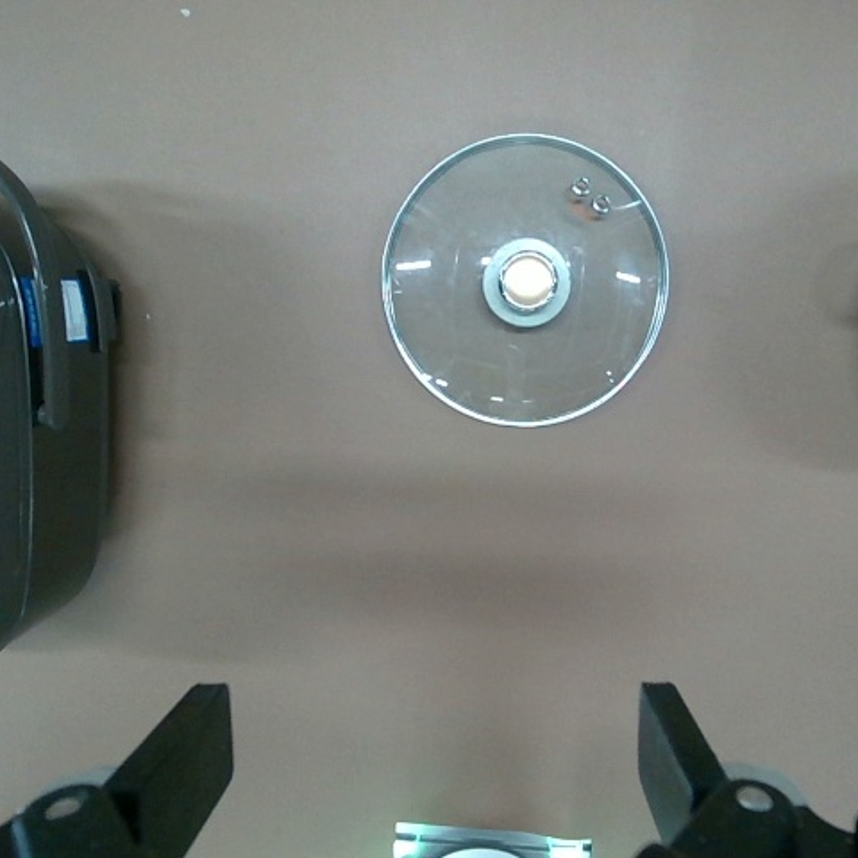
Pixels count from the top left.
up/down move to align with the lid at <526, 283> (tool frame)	Up 15cm
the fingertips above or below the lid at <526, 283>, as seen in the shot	Below
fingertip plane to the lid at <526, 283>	40cm
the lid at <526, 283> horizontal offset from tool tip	Right 5cm
